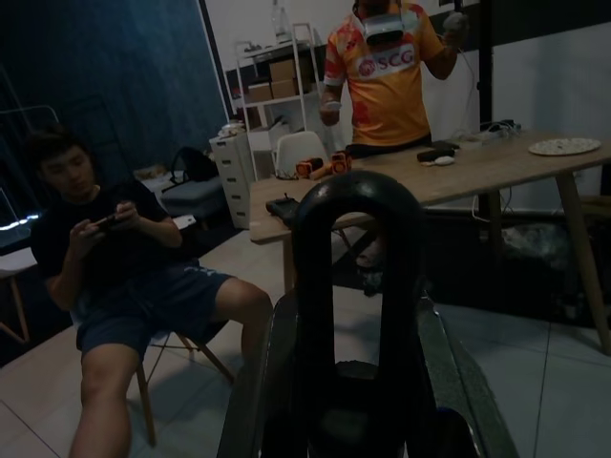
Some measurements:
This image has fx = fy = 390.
In camera coordinates, the surface at <385, 75> has a depth of 145 centimeters.
The real-world distance between the surface at <385, 75> and the standing person located at <387, 77> is approximately 1 centimeter.
Comparing how far the surface at <89, 338> and the surface at <409, 34> are from the camera, the farther is the surface at <409, 34>.
Seen from the camera, the standing person located at <387, 77> lies at a depth of 145 centimeters.
